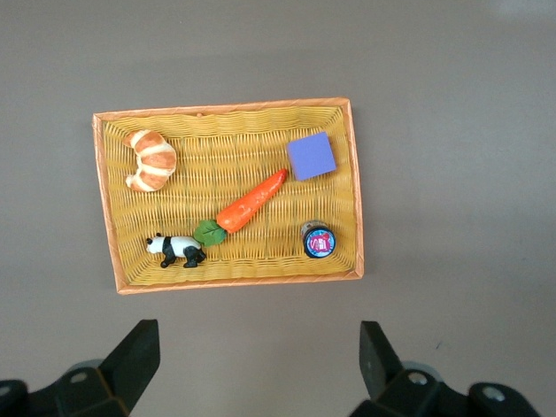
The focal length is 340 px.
The distance from the camera to the spot at column 81, row 135 is 58 centimetres.
From the viewpoint of this photo, the spot at column 53, row 82 is 57 centimetres away.
Looking at the spot at column 76, row 130 and the spot at column 81, row 372, the one further back is the spot at column 76, row 130.
The depth of the spot at column 165, row 232 is 59 centimetres.
Going straight from the spot at column 81, row 372 to the spot at column 336, row 234 covers 50 centimetres.
Between the spot at column 165, row 232 and the spot at column 44, row 306, the distance is 26 centimetres.
